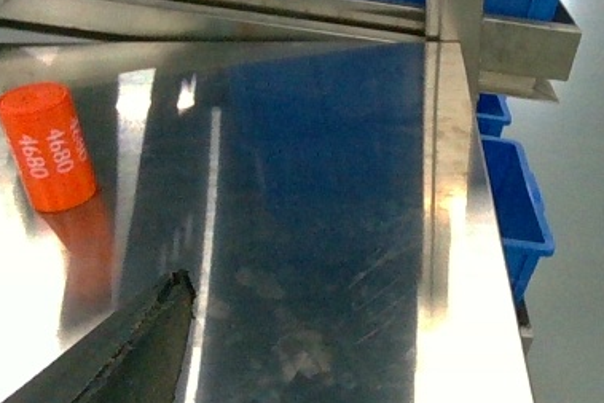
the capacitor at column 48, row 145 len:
9 centimetres.
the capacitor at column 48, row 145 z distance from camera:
44 centimetres.
